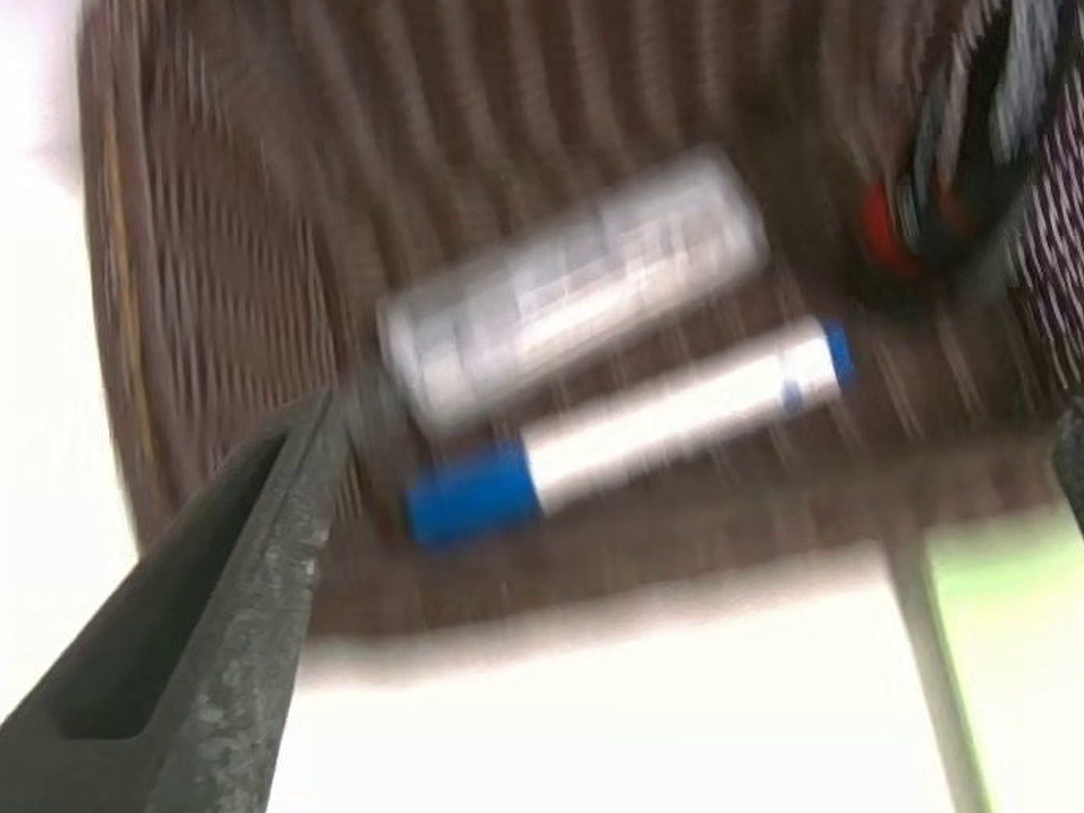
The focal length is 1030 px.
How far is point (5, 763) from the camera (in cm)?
7.1
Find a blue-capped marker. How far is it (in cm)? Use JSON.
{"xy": [642, 430], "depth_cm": 33.6}
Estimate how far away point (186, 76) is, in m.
0.28
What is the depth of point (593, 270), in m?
0.35
